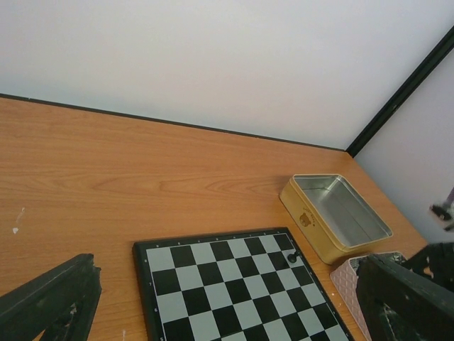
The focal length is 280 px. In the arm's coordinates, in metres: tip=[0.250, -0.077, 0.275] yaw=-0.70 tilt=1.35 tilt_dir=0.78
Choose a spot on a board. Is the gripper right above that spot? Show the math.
Board: at (230, 287)
Spot straight below the gripper: below the picture
Gap right in the picture ≈ 0.110 m
Gap up in the picture ≈ 0.145 m
Picture right, in the arm's axes = (cos(yaw), sin(yaw)) = (cos(-0.70), sin(-0.70)) = (0.765, -0.644)
Picture up, in the arm's axes = (-sin(yaw), cos(yaw)) = (0.644, 0.765)
Move = gap right × picture right + gap up × picture up = 0.110 × (0.765, -0.644) + 0.145 × (0.644, 0.765) = (0.178, 0.040) m
Target = tip + move = (0.250, -0.077) + (0.178, 0.040) = (0.428, -0.037) m
Length of the move = √(0.178² + 0.040²) = 0.182 m
Lined up (within 0.02 m)? 0.182 ≥ 0.02, so no
